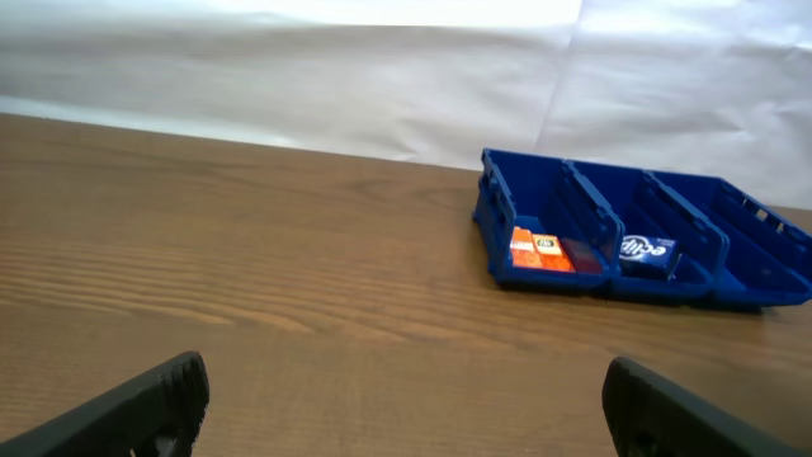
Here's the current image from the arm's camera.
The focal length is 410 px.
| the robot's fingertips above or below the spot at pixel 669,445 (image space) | above |
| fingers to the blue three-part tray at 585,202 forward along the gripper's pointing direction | 12.5 in |
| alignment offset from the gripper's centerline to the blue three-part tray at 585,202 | right by 6.6 in / down by 3.3 in |
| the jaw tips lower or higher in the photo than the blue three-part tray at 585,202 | lower |
